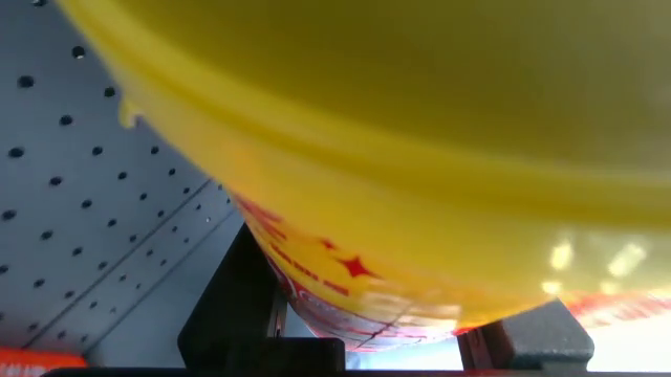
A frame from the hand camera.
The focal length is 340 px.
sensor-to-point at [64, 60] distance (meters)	0.157
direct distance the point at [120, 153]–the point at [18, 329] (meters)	0.124
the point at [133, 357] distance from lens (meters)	0.264
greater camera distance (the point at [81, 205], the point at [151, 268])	point at [151, 268]
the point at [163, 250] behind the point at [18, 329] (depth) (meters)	0.069
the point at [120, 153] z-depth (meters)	0.204
